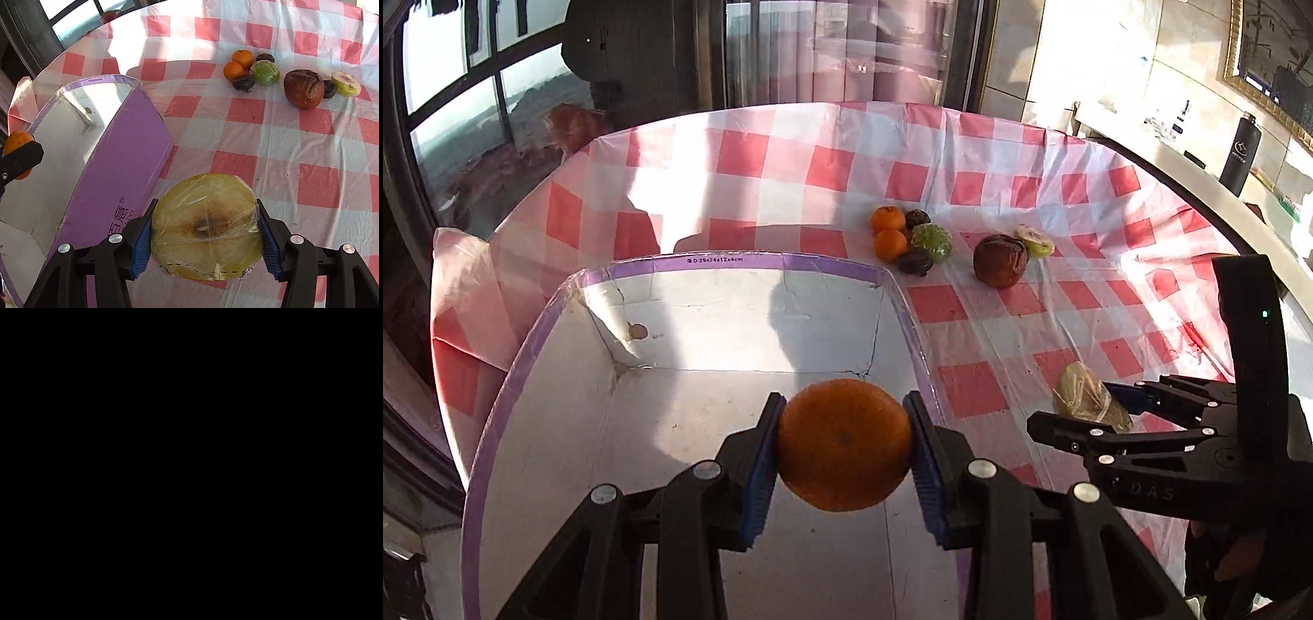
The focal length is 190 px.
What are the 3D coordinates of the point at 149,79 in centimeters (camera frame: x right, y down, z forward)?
(-9.5, -17.4, 40.4)

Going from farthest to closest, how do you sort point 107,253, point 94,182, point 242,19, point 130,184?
point 242,19 → point 130,184 → point 94,182 → point 107,253

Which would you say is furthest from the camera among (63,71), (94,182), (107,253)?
(63,71)

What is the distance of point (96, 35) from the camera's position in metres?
0.365

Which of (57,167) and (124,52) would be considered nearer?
(57,167)

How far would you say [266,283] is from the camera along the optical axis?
5.67 inches

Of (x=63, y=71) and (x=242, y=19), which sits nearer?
(x=242, y=19)

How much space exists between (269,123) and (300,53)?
22.0 centimetres

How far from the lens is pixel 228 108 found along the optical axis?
28.9 cm

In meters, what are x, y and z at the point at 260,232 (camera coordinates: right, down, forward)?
(0.038, 0.042, 0.088)

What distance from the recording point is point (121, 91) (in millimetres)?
231

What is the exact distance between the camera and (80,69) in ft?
1.176

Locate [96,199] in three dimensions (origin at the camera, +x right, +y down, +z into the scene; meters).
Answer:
(-0.084, 0.040, 0.148)

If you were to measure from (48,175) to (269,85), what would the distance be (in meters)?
0.470

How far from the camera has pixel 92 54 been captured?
0.376m

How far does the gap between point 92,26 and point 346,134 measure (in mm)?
2460

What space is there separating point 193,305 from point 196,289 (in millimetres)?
20

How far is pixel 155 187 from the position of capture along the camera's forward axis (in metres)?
0.244

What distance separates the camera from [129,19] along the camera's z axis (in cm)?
33.7

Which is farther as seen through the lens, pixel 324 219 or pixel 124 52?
pixel 124 52

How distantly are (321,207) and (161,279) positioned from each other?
204mm

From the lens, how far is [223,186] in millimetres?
102

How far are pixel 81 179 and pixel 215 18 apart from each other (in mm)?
373
